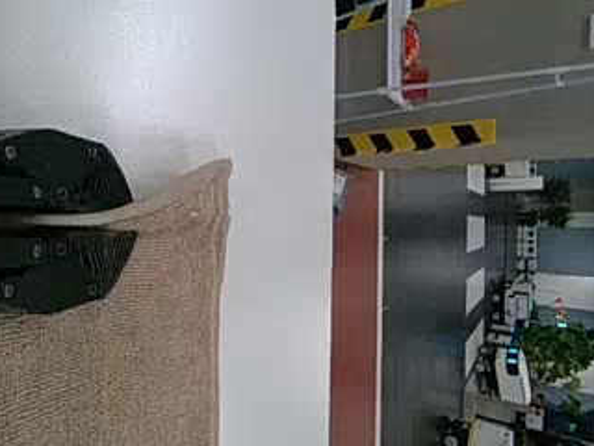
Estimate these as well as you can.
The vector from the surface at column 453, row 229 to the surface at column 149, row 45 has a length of 17.9 feet.
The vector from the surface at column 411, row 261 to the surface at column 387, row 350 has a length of 2.9 feet.
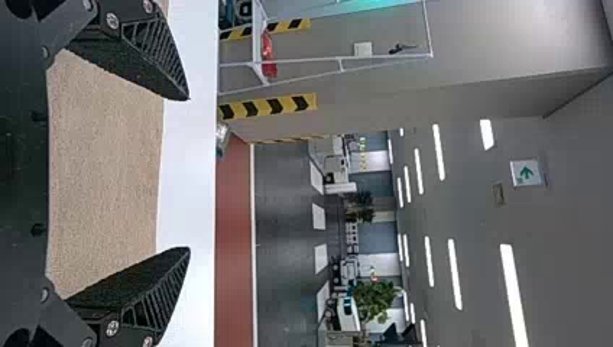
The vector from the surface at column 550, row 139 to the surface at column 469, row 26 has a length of 4.3 feet.
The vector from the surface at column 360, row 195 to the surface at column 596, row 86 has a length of 38.9 feet.
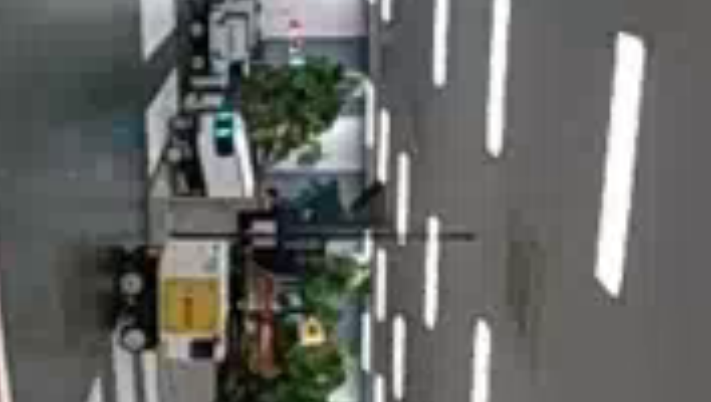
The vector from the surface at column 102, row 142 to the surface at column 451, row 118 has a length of 13.3 feet.
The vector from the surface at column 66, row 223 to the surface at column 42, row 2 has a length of 3.7 feet.
